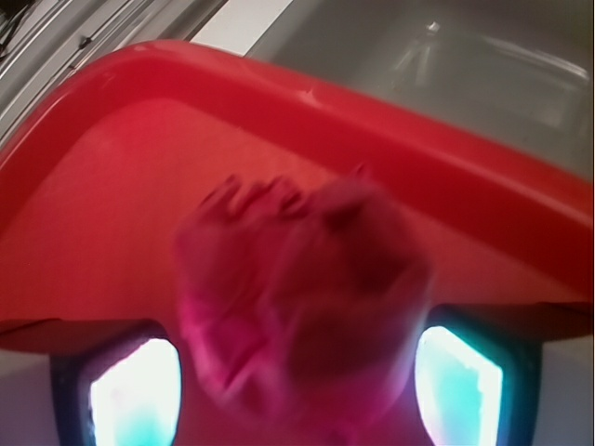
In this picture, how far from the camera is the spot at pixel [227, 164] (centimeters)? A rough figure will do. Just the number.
10
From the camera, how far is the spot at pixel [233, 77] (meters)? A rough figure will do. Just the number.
0.10
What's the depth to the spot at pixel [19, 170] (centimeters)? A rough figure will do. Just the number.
12
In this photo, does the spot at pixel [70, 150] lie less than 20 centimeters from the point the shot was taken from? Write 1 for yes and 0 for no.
1
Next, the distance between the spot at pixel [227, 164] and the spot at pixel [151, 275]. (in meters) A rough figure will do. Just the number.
0.04
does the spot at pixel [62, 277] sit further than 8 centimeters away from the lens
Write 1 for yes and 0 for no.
1
